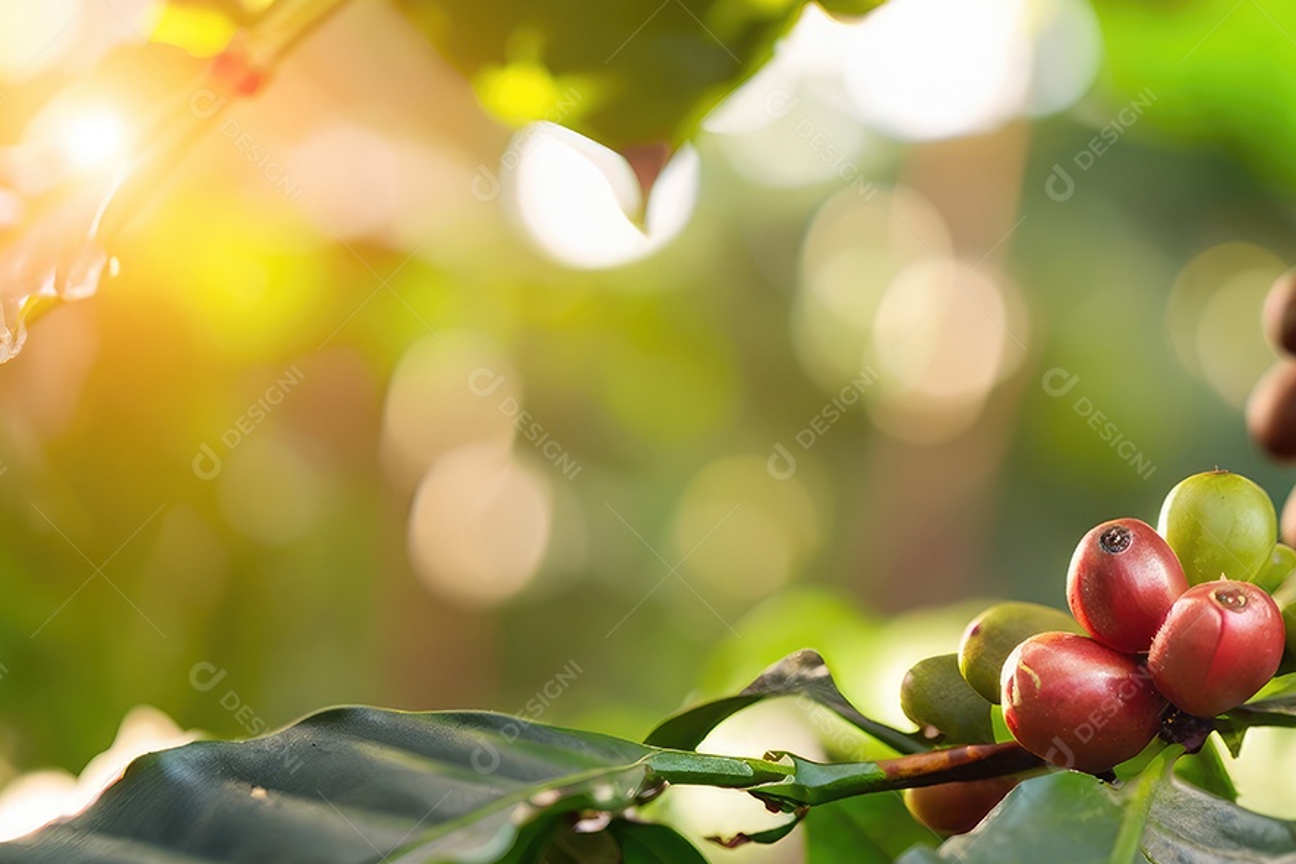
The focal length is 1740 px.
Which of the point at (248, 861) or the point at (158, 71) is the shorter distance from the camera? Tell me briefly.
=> The closer one is the point at (248, 861).
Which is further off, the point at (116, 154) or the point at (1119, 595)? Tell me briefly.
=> That's the point at (116, 154).
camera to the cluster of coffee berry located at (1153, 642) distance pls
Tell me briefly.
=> Somewhere near 159 millimetres.
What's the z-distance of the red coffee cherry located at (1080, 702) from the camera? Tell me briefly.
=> 154 millimetres or so.
